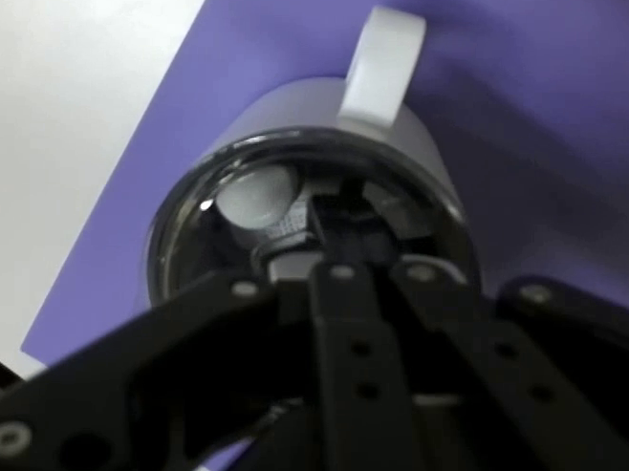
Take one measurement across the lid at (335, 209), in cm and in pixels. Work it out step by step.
True size ≈ 7.5 cm
Endpoints: (154, 219), (457, 203)
Size in the image = √((457 − 154)² + (219 − 203)²) = 303 px
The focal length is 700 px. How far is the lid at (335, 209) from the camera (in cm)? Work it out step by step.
Distance from the camera = focal length × true size / size in the image = 700 × 7.5 / 303 = 17.3 cm
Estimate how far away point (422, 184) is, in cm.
16.5
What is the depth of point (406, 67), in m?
0.174
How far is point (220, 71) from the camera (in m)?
0.266
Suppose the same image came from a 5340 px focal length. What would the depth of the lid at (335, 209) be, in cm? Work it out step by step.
Distance from the camera = focal length × true size / size in the image = 5340 × 7.5 / 303 = 132.2 cm
